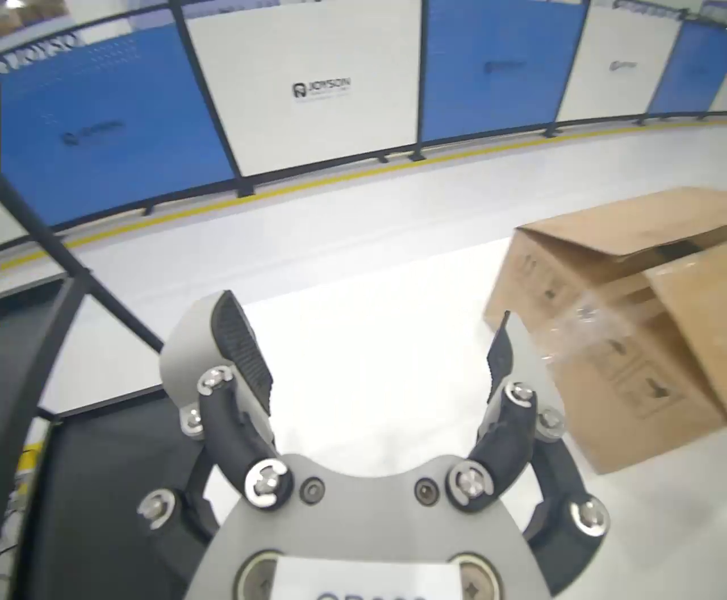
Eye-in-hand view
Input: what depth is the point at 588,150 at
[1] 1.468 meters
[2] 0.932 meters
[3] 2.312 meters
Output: [3]
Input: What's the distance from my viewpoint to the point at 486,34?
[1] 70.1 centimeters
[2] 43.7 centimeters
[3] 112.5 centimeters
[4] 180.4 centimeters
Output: [4]
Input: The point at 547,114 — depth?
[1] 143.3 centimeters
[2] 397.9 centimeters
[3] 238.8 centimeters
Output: [3]
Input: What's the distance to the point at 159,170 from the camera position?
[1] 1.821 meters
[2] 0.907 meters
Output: [1]
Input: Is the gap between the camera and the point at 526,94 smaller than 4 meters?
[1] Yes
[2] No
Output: [1]
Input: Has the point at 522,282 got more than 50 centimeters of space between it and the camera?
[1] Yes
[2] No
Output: [2]
